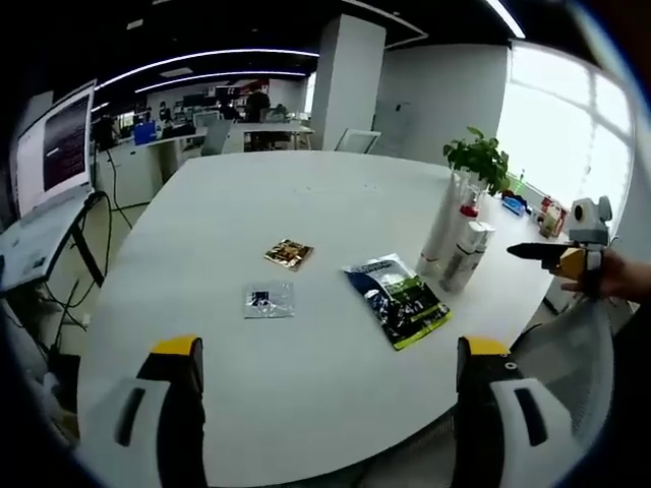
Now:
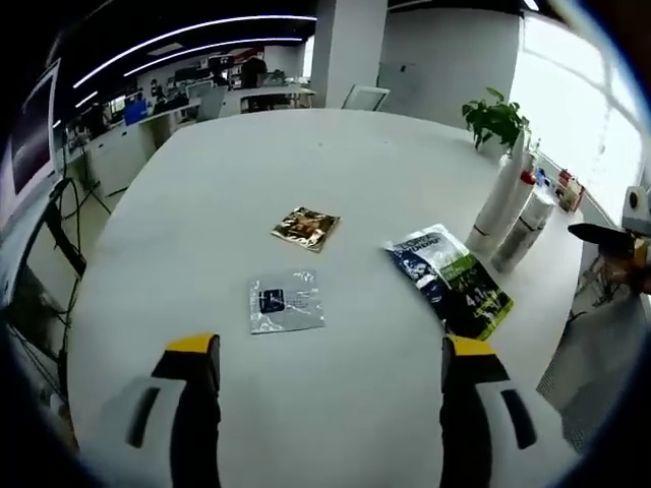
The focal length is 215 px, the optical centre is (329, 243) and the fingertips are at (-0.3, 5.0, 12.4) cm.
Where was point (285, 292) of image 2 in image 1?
[270, 294]
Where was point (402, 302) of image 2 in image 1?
[353, 311]
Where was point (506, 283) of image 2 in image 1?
[450, 299]
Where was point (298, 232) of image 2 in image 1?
[282, 256]
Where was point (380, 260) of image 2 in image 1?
[340, 279]
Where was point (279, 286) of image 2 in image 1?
[266, 290]
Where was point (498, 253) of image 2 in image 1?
[443, 275]
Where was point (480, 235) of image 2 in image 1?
[427, 261]
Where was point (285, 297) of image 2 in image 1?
[269, 297]
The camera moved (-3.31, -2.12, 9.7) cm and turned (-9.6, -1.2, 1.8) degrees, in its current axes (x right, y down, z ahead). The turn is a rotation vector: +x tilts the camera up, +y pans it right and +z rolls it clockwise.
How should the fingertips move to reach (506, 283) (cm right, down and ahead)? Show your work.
Same point in image 1: (450, 299)
Lens distortion: too large to triangulate
Estimated depth: about 21.9 cm
Right of the camera: about 24.4 cm
Down from the camera: about 5.5 cm
From the fingertips = (right, down, depth) - fingertips = (24.4, 5.5, 21.9) - (-0.3, 5.0, 12.4) = (24.7, 0.5, 9.5) cm
Between the fingers? no
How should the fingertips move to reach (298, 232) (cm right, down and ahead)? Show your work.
Same point in image 1: (282, 256)
Lens distortion: too large to triangulate
Estimated depth: about 25.6 cm
Right of the camera = (x - centre x) * depth / focal length = (298 - 329) * 25.6 / 215 = -3.7 cm
Down from the camera = (y - centre y) * depth / focal length = (232 - 243) * 25.6 / 215 = -1.3 cm
From the fingertips = (right, down, depth) - fingertips = (-3.7, -1.3, 25.6) - (-0.3, 5.0, 12.4) = (-3.4, -6.3, 13.2) cm
Between the fingers? no
